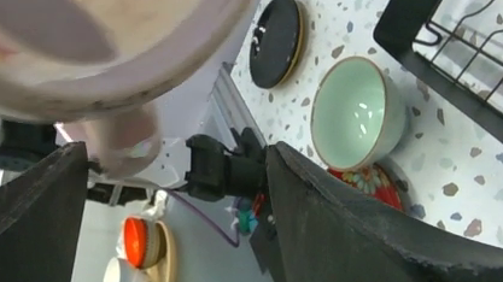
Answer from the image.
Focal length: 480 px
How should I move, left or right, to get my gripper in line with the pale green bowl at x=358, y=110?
right
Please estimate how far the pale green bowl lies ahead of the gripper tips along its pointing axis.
23.7 cm
